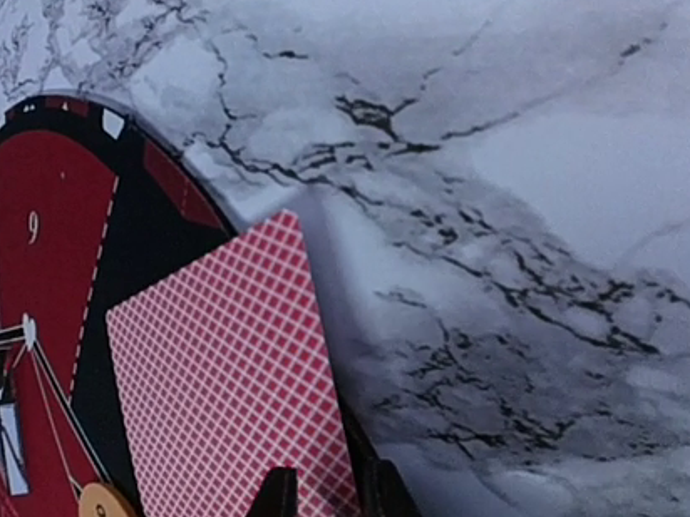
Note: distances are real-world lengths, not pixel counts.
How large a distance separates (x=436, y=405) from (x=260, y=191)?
2.29 inches

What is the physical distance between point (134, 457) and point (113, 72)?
0.119 metres

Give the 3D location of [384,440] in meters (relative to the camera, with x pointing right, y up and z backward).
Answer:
(0.007, -0.033, -0.103)

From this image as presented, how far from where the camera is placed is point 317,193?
0.111 m

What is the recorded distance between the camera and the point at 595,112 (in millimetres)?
77

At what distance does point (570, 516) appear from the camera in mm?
80

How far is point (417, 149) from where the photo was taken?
0.096 meters

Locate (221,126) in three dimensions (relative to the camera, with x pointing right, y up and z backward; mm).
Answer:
(-29, 31, -131)

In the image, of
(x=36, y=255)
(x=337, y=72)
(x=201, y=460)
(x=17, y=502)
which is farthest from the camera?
(x=17, y=502)

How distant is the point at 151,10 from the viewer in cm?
15.3

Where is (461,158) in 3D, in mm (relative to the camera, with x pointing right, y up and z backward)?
(19, 16, -91)

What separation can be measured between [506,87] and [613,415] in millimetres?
52

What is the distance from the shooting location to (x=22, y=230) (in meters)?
0.216

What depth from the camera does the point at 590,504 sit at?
7.8 cm

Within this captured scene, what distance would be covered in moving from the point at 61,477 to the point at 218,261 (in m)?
0.140

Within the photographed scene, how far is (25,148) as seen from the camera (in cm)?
21.2

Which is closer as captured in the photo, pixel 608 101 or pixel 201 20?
pixel 608 101

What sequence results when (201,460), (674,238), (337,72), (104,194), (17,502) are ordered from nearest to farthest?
1. (674,238)
2. (337,72)
3. (201,460)
4. (104,194)
5. (17,502)

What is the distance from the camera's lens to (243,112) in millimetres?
125

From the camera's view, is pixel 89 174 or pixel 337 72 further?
pixel 89 174

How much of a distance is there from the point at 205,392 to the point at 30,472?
156mm

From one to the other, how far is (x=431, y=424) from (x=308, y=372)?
0.026 meters

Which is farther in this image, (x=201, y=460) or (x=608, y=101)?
(x=201, y=460)
